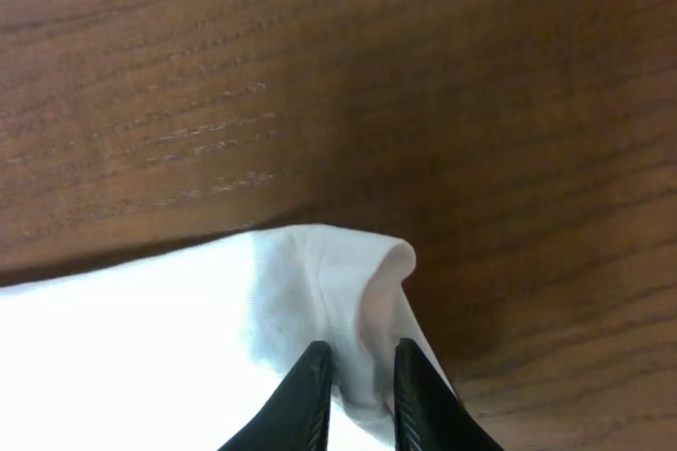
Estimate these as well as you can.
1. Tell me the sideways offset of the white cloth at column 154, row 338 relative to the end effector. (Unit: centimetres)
5.6 cm left
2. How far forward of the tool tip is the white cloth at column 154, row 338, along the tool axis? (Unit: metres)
0.014 m
